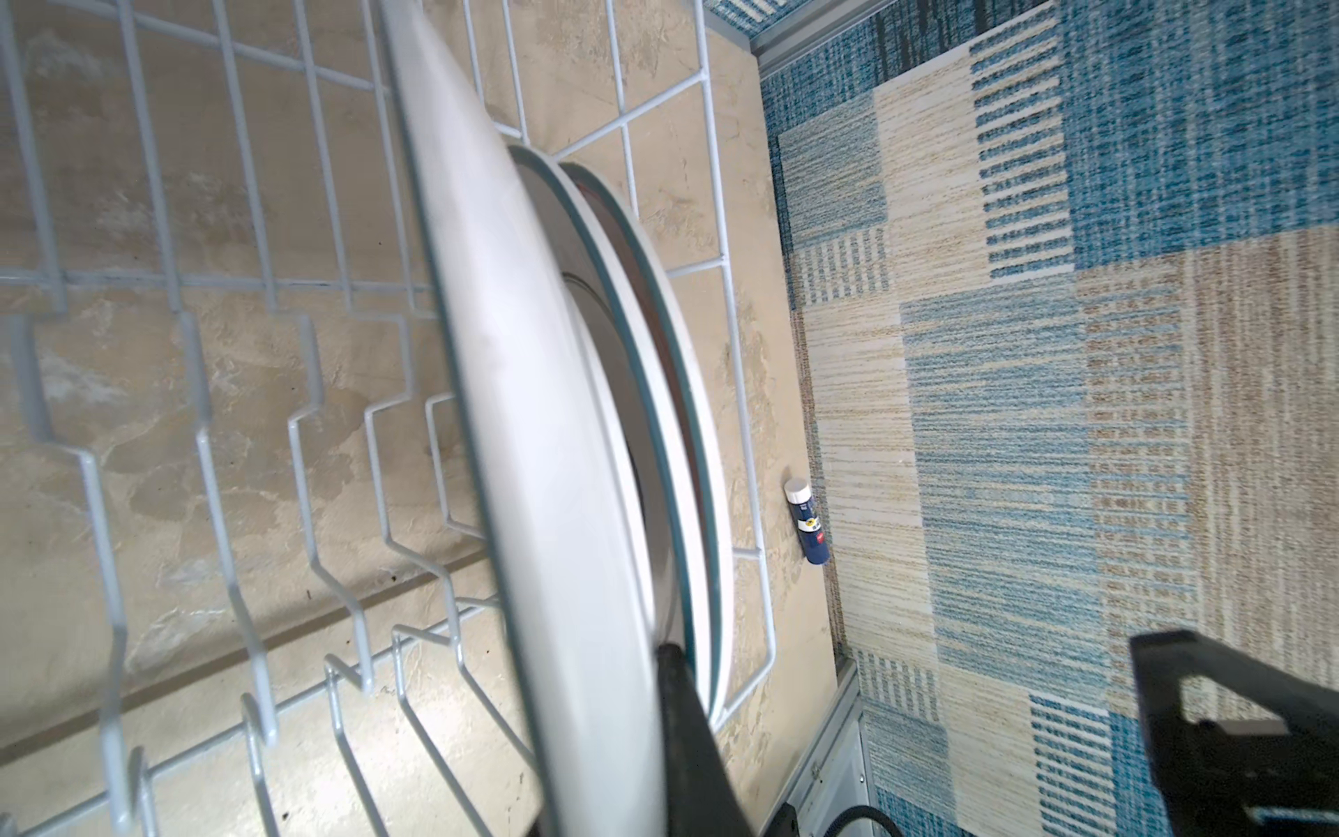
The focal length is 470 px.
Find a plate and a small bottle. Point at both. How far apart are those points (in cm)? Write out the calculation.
Plate: pixel (681, 347), depth ≈ 10.7 cm
Small bottle: pixel (797, 486), depth ≈ 50.2 cm
Gap in the image plane ≈ 18.3 cm
Depth gap = 50.2 - 10.7 = 39.5 cm
Distance = √(gap in the image plane² + depth gap²) = √(18.3² + 39.5²) = 43.5 cm
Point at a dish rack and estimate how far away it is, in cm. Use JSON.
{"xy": [267, 283], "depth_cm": 19.1}
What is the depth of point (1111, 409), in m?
0.42
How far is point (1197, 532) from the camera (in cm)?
39.5
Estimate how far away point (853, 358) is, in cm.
56.3
